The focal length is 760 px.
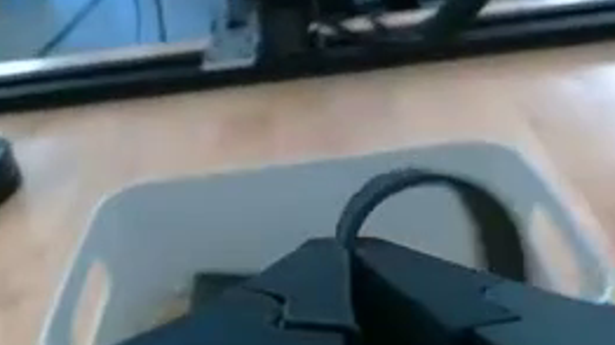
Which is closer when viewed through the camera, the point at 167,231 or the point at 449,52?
the point at 167,231

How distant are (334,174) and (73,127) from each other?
1.216 feet

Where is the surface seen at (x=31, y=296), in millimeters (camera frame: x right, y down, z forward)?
(-159, 71, 432)

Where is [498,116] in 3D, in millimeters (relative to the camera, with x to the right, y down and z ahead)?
(142, -43, 576)

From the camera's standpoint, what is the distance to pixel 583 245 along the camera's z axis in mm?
277

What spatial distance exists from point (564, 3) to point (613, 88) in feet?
0.637

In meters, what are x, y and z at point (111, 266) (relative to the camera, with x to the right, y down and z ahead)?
(-0.089, 0.042, 0.344)

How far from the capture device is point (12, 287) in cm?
44.1

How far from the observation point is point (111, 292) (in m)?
0.339

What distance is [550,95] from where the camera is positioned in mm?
601

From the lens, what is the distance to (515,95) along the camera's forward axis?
0.610 meters

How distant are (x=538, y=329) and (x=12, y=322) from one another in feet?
1.285

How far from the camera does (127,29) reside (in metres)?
3.191

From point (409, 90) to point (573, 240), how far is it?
37.6 cm

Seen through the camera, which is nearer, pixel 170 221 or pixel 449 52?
pixel 170 221

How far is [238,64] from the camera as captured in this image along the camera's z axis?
27.72 inches

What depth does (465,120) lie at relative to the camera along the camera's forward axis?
579mm

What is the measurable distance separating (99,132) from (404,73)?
0.899 feet

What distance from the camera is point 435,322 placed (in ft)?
0.252

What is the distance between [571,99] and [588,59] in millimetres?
92

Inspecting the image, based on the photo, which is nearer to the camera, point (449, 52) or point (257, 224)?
point (257, 224)
